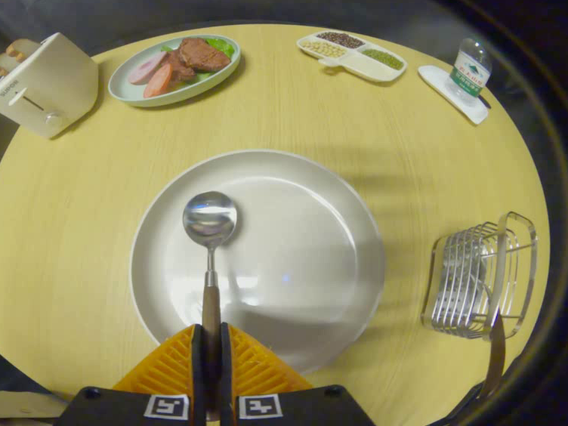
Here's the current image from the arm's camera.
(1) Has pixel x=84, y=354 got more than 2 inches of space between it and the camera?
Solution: Yes.
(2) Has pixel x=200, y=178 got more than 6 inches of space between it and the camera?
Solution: Yes.
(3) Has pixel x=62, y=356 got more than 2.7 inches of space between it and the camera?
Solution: Yes.
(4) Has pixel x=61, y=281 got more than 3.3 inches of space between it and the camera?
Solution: Yes.
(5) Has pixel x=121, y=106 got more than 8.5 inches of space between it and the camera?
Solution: Yes.
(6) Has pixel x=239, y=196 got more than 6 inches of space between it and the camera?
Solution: Yes.
